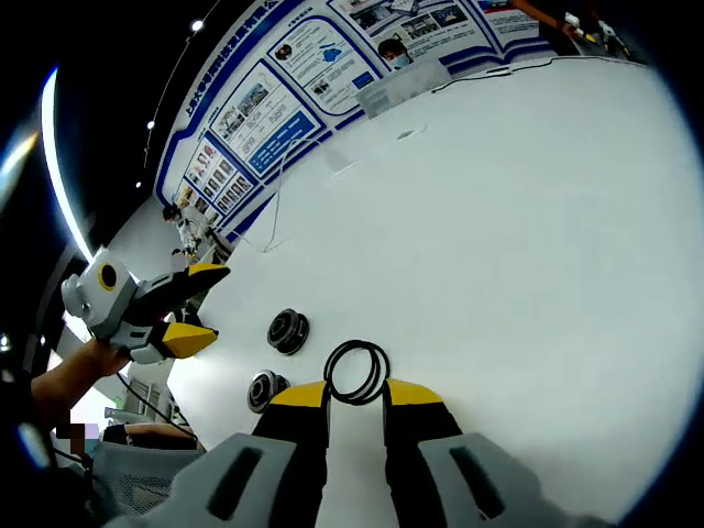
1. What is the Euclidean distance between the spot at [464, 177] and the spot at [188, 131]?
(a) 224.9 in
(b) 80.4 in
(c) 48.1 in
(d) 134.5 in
(d) 134.5 in
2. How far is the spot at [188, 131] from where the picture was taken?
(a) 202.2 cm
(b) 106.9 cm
(a) 202.2 cm
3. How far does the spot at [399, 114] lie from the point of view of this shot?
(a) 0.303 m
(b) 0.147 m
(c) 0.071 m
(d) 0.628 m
(d) 0.628 m
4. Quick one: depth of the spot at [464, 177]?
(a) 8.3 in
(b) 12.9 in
(a) 8.3 in
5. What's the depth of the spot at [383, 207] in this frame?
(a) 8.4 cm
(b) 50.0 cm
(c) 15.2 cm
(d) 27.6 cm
(d) 27.6 cm
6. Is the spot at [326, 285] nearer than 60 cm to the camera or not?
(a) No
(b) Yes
(b) Yes
